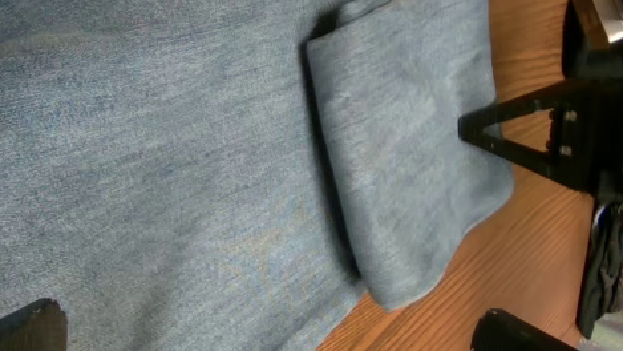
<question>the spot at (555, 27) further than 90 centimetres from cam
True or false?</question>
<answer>False</answer>
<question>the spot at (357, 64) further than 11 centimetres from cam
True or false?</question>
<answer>True</answer>
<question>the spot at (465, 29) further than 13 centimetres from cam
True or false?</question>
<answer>True</answer>
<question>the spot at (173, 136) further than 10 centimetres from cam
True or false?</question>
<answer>True</answer>
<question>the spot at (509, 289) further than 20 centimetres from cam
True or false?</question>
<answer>True</answer>
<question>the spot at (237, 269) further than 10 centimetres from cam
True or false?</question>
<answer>True</answer>
